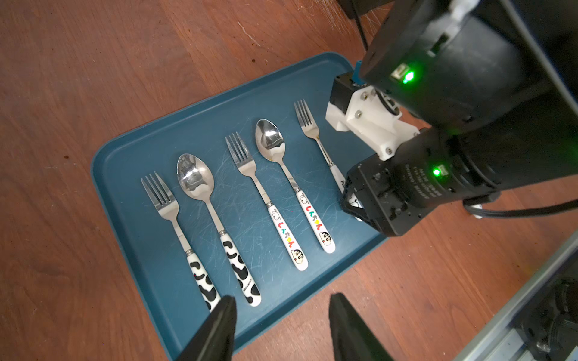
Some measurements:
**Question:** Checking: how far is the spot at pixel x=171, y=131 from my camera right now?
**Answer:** around 26.0 cm

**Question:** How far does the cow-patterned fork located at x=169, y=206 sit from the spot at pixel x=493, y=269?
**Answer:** around 45.0 cm

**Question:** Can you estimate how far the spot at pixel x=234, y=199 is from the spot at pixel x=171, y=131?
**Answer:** around 11.5 cm

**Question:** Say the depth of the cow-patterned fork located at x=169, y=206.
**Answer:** around 23.7 cm

